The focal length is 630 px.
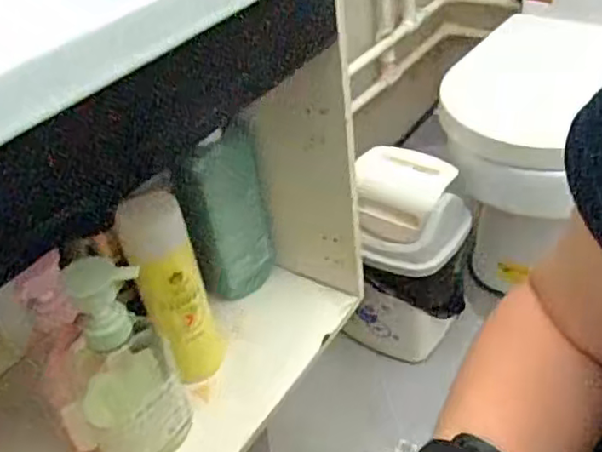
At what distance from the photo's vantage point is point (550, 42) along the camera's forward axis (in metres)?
1.152

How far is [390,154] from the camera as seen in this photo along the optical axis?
102.3 cm

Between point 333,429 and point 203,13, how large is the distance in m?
0.793

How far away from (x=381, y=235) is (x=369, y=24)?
21.17 inches

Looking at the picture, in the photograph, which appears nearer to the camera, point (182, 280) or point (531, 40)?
point (182, 280)

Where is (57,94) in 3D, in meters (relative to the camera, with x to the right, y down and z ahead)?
(-0.115, -0.062, 0.300)

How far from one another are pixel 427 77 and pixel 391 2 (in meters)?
0.301

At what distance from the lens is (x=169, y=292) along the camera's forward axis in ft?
1.879

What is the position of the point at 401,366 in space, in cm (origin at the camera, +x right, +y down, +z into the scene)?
(17.5, 24.4, 109.8)

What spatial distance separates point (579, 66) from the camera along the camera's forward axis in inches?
47.08

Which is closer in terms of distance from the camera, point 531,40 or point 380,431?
point 380,431

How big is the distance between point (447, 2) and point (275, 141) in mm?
1065

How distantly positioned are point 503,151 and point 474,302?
17.71 inches

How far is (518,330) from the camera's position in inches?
13.82

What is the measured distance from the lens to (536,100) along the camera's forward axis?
1.257m

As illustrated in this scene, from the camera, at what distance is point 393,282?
1007mm

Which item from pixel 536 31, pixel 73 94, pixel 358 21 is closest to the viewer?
pixel 73 94

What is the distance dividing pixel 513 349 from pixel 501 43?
90.9 cm

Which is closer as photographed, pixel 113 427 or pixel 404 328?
pixel 113 427

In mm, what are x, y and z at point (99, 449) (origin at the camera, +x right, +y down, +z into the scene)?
(-177, 196, 562)

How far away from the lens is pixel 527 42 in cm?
114.3

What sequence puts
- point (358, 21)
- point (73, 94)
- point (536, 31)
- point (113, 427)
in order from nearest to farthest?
point (73, 94)
point (113, 427)
point (536, 31)
point (358, 21)

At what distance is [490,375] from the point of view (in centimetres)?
35.6
